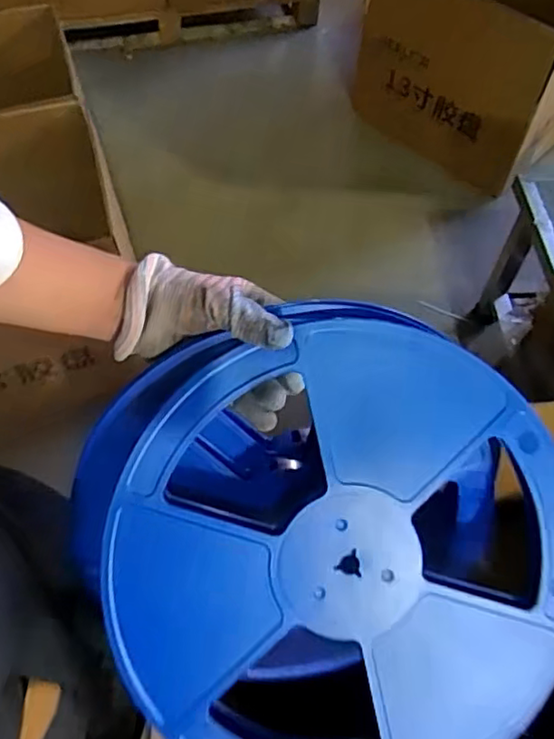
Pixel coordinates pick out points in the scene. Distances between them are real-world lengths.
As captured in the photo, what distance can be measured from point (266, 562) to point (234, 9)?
2.10m

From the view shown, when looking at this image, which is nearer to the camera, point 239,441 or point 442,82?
point 239,441

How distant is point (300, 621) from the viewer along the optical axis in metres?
0.44

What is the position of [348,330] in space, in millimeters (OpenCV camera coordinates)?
(50, -28, 420)

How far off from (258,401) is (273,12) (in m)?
2.04

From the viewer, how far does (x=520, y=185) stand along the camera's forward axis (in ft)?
3.62

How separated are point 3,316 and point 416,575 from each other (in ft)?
1.08

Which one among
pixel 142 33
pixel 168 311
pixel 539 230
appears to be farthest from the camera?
pixel 142 33

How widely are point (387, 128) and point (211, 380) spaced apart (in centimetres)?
149.7

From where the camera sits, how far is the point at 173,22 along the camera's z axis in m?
2.04

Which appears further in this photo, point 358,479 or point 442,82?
point 442,82

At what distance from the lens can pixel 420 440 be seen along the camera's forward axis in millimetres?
429

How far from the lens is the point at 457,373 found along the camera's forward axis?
1.390ft

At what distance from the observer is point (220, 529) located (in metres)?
0.43

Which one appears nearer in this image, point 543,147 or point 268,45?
point 543,147

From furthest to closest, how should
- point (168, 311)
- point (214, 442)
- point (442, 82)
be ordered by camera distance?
point (442, 82)
point (214, 442)
point (168, 311)

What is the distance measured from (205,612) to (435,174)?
1477 mm

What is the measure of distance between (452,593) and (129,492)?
0.756 feet

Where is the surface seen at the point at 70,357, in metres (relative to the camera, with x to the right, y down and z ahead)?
(-0.407, -0.028, 1.204)

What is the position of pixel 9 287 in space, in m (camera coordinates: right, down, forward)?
(-0.175, -0.054, 0.392)

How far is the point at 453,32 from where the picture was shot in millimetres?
1409

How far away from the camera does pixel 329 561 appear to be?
434 mm

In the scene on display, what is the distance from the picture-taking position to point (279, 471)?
473mm
